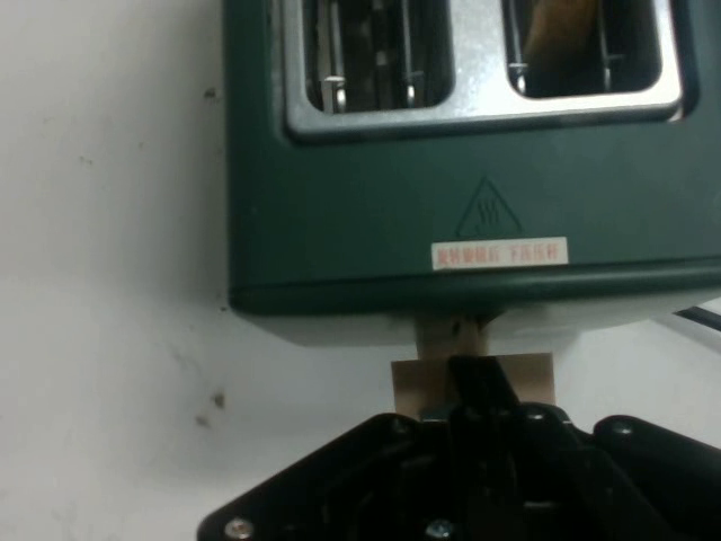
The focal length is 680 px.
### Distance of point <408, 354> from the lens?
The depth is 31.4 cm.

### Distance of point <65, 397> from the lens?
The depth is 31.6 cm.

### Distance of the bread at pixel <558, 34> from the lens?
The depth is 18.7 cm.

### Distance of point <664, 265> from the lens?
The depth is 15.9 cm.

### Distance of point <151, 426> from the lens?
The depth is 31.3 cm.

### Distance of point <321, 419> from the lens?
The depth is 31.1 cm.

